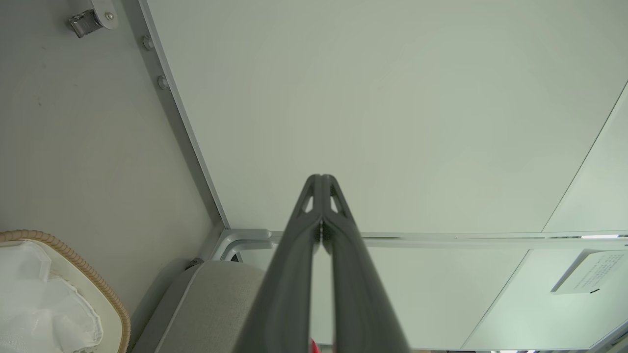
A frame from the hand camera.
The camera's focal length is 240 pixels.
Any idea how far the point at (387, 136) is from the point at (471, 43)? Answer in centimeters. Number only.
17.9
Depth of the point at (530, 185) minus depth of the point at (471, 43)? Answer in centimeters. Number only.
10.6
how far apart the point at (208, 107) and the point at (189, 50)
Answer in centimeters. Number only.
9.7
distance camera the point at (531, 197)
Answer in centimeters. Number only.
45.3
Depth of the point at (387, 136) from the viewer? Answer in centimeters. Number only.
42.5
